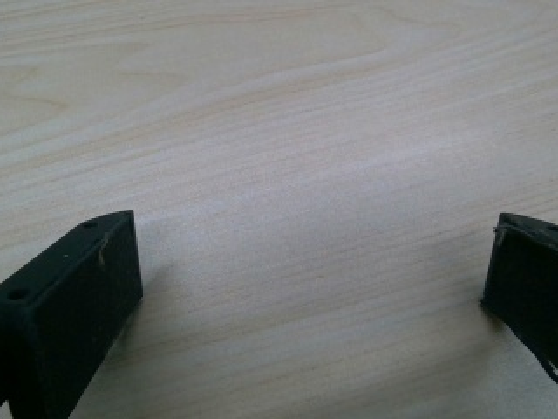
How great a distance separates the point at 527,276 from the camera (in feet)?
0.25

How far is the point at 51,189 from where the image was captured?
115 millimetres

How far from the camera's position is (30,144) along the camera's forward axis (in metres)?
0.12

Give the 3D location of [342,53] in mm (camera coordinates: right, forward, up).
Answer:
(23, 138, 57)

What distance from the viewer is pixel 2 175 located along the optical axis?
11.8 cm

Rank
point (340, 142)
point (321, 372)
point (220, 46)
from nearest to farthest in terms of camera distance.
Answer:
1. point (321, 372)
2. point (340, 142)
3. point (220, 46)

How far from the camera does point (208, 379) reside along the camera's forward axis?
92 mm

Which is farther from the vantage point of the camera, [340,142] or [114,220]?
[340,142]

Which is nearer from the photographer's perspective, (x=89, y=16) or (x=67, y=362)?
(x=67, y=362)

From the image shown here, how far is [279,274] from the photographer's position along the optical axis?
0.10 meters

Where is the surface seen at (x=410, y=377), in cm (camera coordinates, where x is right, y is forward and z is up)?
(3.2, 9.2, -4.1)

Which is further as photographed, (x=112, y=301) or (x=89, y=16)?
(x=89, y=16)

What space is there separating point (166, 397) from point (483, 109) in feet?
0.42

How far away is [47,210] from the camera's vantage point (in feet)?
0.37

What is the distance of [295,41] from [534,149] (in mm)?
89

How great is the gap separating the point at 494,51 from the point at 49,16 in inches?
6.75

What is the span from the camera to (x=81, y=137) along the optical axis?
12.3cm

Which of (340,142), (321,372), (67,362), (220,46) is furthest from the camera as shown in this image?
(220,46)

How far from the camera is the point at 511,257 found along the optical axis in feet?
0.26

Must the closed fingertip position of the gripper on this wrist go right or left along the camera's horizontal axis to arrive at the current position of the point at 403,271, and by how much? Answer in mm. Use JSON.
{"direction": "right", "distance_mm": 24}

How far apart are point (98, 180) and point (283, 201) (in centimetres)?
5.7

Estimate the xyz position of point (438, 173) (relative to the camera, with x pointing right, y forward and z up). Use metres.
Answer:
(0.048, 0.114, 0.011)

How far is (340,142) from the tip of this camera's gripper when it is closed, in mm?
31

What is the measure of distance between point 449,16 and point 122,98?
12.6 cm

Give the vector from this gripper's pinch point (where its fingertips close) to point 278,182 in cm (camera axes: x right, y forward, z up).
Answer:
(-1.0, 0.1, 1.6)

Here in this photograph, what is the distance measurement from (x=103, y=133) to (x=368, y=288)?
0.316 ft

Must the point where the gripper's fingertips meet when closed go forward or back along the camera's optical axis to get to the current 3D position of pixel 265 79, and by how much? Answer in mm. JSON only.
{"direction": "forward", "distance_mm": 19}
